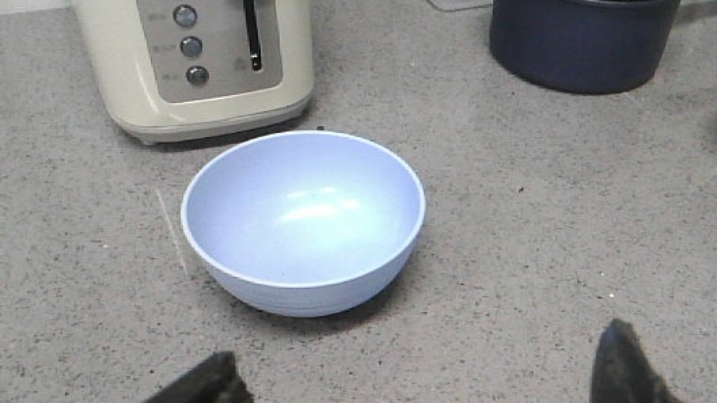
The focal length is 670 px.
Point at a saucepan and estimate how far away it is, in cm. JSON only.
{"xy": [580, 27], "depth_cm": 53.8}
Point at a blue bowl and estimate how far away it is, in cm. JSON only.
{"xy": [303, 221], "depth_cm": 42.6}
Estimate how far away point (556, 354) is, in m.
0.378
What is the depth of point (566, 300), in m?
0.408
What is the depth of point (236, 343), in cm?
37.2
